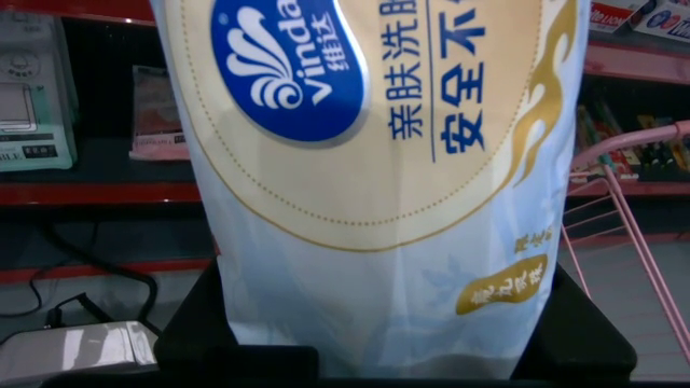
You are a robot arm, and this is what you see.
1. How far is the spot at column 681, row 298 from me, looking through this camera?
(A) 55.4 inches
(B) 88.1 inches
A
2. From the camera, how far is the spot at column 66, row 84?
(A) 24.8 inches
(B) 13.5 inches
A
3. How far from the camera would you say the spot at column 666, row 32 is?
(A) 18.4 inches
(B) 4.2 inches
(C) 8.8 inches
A
